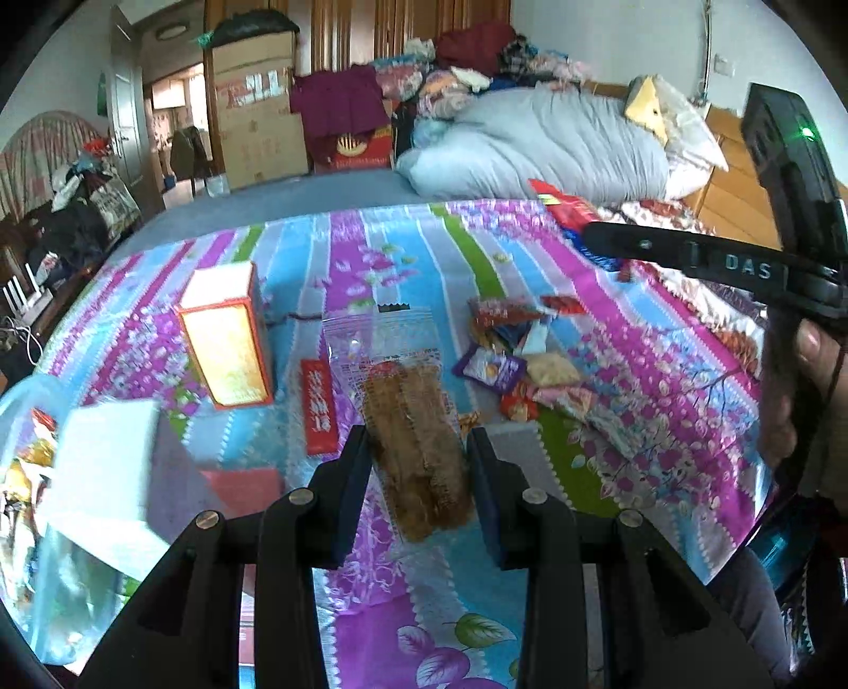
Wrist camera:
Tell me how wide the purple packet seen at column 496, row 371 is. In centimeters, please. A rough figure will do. 4 cm.
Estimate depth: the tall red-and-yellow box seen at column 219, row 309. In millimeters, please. 242 mm.
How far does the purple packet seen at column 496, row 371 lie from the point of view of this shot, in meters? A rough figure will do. 0.36 m.
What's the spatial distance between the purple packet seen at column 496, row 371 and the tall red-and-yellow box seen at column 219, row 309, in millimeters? 291 mm.
